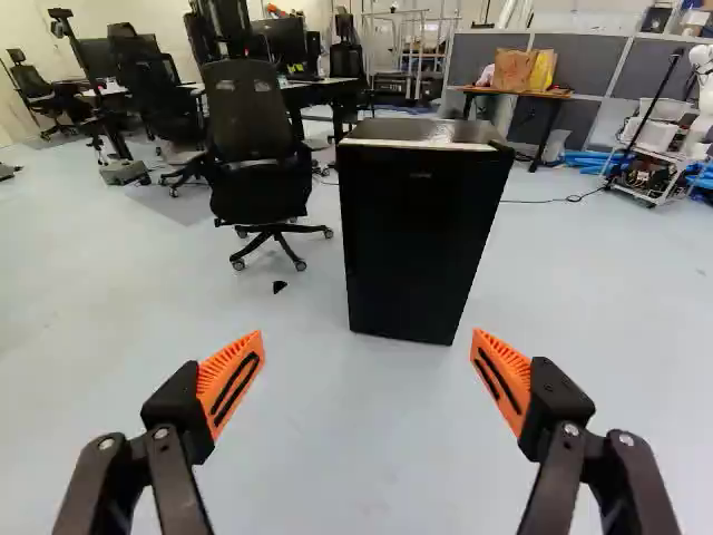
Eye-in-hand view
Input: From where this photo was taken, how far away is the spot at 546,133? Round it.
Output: roughly 264cm
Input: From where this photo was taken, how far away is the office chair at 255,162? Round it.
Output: roughly 146cm
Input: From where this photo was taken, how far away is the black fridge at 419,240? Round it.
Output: roughly 84cm
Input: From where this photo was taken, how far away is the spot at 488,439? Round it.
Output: roughly 88cm
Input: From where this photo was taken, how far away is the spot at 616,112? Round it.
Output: roughly 254cm
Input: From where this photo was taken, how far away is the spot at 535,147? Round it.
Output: roughly 302cm
